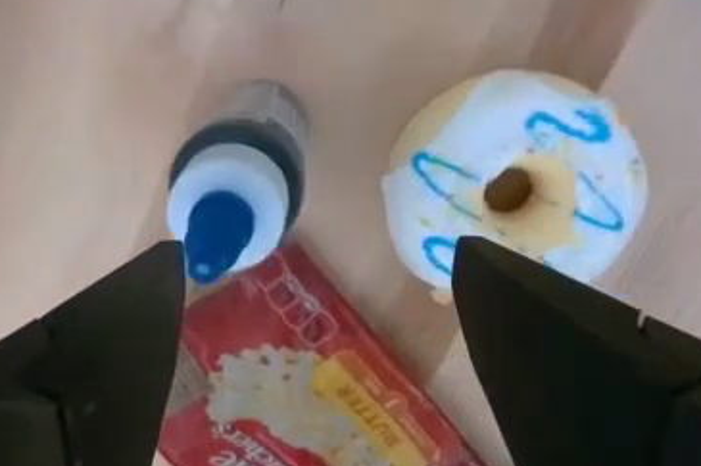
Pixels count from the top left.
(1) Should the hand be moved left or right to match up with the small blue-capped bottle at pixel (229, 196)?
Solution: Easy: left.
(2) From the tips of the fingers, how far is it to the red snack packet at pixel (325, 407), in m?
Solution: 0.158 m.
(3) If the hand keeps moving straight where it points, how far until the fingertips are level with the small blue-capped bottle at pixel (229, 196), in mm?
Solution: That'd be 28 mm.
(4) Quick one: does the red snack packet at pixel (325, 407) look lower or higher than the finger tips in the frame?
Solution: The red snack packet at pixel (325, 407) is lower in the frame.
